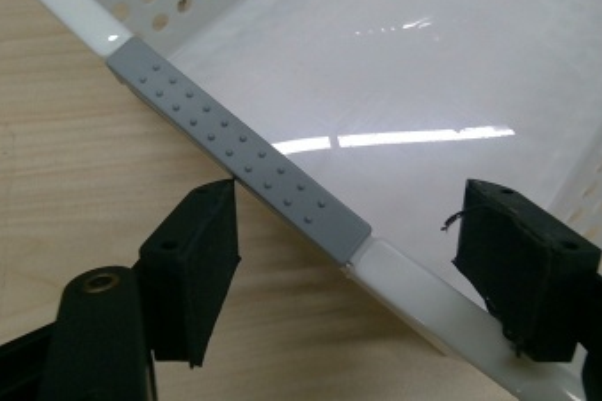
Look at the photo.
As seen in the photo, which lies farther from the camera: the grey dimpled strip or the basket?
basket

open gripper how much for the grey dimpled strip? In millimetres, please.
11

Quick check: how far is the grey dimpled strip near (240, 149) from the basket near (366, 87)? In millimetres, please.
118

